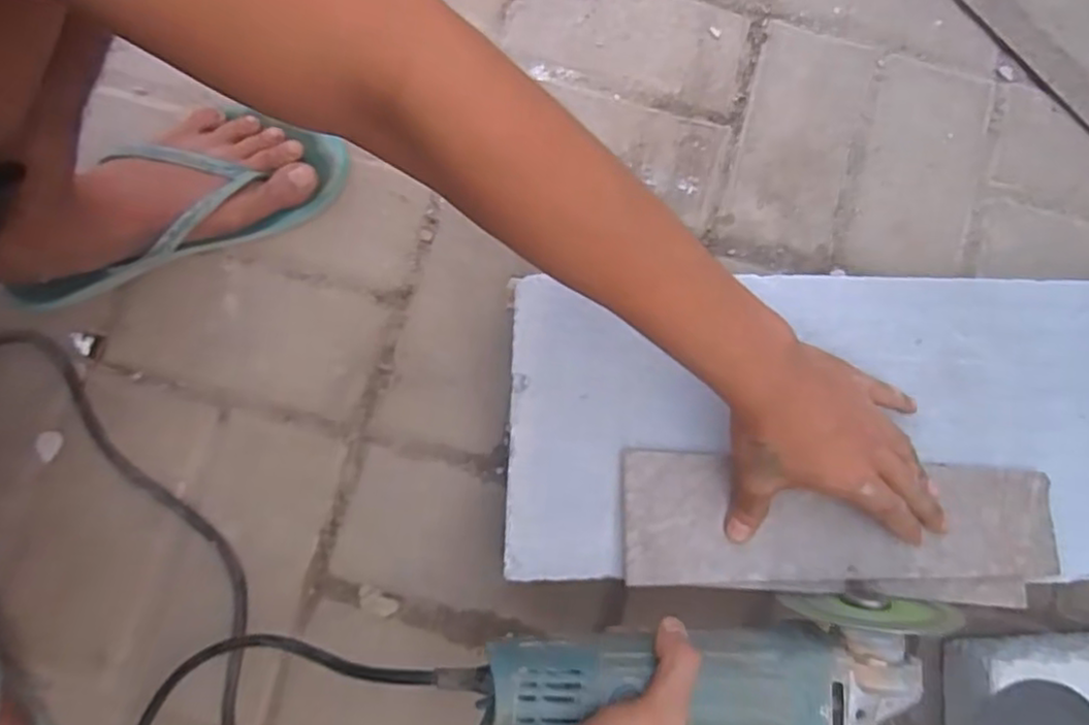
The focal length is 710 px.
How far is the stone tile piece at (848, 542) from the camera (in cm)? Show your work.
Opposite edges: (622, 520), (1051, 520)
Real span ≈ 27.2 cm
Span in the image = 1051 - 622 = 429 px
Distance = focal length * real span / span in the image = 710 * 27.2 / 429 = 45.0 cm
